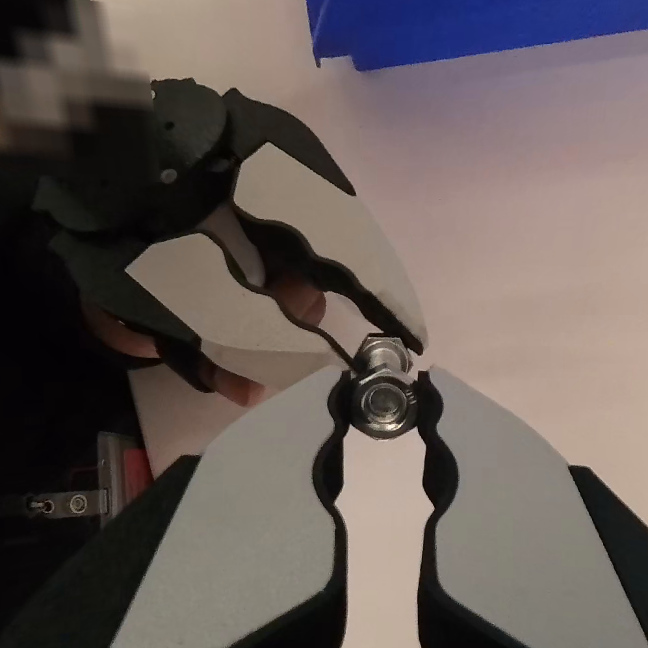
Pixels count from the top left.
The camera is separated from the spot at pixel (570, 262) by twenty-nine centimetres.
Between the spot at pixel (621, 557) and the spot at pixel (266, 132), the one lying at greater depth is the spot at pixel (266, 132).
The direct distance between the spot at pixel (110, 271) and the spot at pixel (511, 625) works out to sixteen centimetres.
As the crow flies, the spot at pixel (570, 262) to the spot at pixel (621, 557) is twenty-five centimetres.
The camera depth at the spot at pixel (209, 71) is thirty-two centimetres.
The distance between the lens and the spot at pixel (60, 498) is twenty-five centimetres.
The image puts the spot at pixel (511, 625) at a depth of six centimetres.
